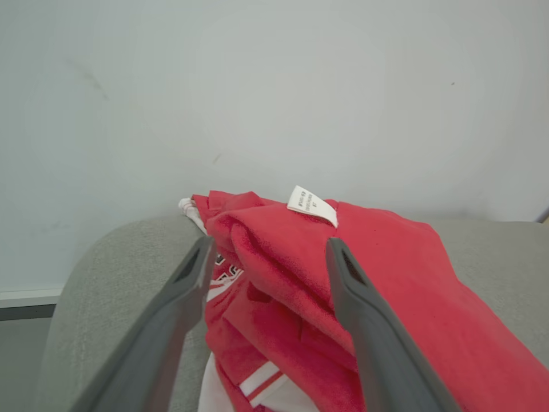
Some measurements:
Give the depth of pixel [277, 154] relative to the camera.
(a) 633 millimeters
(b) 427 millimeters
(b) 427 millimeters

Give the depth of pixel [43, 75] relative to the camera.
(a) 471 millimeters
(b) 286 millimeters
(b) 286 millimeters

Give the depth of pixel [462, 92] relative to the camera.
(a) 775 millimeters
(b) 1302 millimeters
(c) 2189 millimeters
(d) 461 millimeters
(d) 461 millimeters

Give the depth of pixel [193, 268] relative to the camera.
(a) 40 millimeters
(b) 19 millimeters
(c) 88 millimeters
(c) 88 millimeters

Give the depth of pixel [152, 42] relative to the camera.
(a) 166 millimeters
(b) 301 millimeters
(b) 301 millimeters

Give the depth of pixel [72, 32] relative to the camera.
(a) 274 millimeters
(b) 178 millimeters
(a) 274 millimeters

